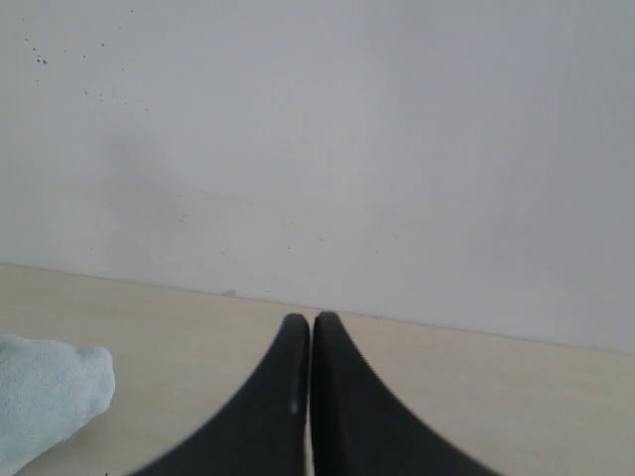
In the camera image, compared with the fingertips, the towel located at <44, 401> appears lower.
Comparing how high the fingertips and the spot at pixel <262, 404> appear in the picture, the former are higher.
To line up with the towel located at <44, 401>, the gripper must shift left.
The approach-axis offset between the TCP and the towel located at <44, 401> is 7.8 inches.
